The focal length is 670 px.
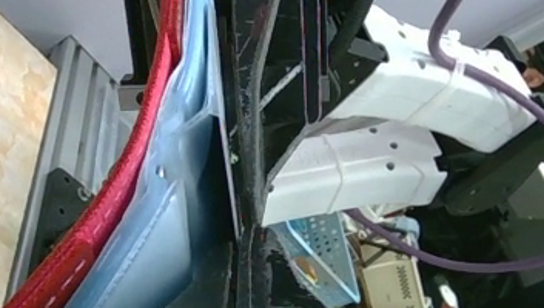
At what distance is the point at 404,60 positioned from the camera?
40.6cm

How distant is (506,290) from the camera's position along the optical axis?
4.355 meters

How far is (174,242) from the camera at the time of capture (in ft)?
0.383

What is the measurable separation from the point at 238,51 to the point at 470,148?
15.21 inches

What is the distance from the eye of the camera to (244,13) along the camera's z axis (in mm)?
193

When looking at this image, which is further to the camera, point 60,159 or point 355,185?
point 60,159

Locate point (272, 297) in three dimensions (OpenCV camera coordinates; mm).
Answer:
(0, 22, 103)

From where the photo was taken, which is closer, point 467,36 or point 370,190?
point 370,190

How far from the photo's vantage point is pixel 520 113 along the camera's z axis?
0.496 meters

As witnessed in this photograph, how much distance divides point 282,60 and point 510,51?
35.1 centimetres

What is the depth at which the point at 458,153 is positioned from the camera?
54.7 cm

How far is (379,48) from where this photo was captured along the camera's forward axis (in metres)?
0.390

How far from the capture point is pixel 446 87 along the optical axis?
442 millimetres

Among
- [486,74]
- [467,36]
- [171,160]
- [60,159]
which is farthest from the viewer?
[467,36]

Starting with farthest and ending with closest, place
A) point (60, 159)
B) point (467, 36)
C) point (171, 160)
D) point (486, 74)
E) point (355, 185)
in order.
point (467, 36) → point (60, 159) → point (355, 185) → point (486, 74) → point (171, 160)

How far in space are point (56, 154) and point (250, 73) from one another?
47.8 cm

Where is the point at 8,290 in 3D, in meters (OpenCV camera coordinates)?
(-0.196, 0.101, 0.486)

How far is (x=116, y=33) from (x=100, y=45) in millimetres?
25

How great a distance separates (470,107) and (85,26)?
0.465 metres

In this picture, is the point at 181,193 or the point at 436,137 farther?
the point at 436,137

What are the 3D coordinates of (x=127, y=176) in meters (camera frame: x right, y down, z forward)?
(-0.024, 0.004, 0.110)

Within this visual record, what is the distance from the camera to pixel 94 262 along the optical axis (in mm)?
103

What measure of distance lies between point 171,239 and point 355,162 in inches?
16.66
